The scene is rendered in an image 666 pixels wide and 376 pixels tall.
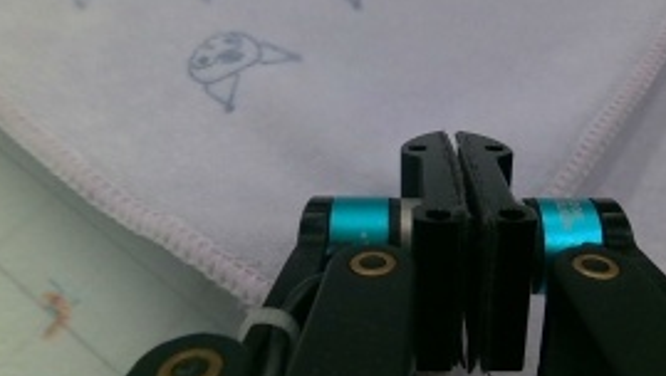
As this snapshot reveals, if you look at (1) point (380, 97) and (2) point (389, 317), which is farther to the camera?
(1) point (380, 97)

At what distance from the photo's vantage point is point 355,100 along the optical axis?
14.8 cm

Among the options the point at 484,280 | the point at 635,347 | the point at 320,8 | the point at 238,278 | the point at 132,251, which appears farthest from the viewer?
the point at 320,8

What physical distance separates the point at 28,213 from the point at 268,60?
71 mm

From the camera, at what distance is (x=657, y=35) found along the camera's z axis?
15.7cm

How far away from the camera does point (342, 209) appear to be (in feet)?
0.290

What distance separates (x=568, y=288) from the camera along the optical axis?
0.217ft

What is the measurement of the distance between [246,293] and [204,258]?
0.044 feet

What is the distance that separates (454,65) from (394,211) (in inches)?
3.37

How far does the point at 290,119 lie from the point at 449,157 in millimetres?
49

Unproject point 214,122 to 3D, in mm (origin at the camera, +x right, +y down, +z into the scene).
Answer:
(-29, -17, 139)

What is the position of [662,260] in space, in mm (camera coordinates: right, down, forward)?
(82, 18, 126)

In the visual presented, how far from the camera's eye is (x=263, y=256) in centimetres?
11.2

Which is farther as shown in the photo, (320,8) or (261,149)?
(320,8)

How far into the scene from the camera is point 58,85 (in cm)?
14.6

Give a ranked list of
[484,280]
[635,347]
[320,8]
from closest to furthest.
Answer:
[635,347], [484,280], [320,8]

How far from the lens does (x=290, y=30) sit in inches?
6.40

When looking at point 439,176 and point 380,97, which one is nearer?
point 439,176

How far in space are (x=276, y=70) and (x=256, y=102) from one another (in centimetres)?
1.4

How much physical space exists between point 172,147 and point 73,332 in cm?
4.6

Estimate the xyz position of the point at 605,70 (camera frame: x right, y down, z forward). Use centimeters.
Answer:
(8.3, -3.6, 15.3)

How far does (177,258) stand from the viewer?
4.87 inches

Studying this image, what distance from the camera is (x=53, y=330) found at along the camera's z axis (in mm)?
128
